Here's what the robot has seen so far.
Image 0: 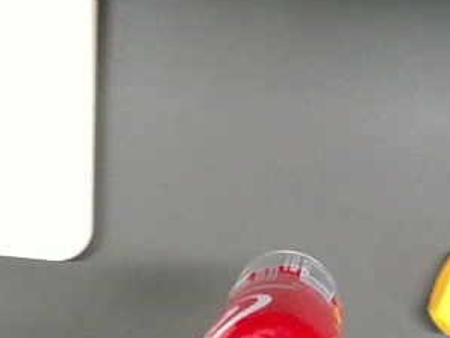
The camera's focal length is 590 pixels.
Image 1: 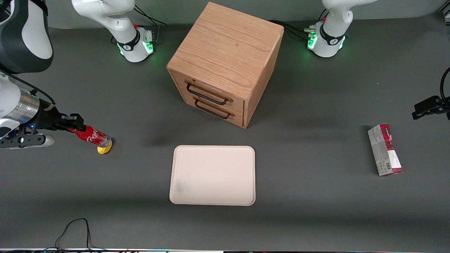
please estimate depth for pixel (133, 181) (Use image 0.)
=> 21.5 inches
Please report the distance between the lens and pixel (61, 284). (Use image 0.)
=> 22.2 inches
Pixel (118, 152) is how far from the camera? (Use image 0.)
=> 21.5 inches
